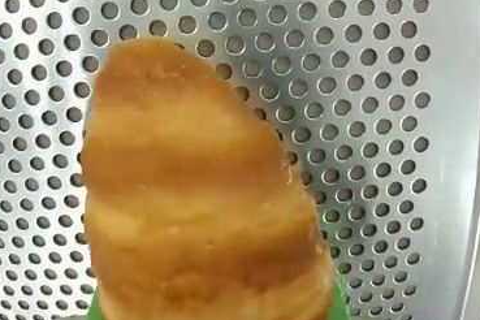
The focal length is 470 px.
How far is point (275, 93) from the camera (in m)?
0.131
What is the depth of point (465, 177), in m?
0.137
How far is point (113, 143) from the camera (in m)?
0.099
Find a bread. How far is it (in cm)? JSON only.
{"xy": [211, 263], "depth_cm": 9.4}
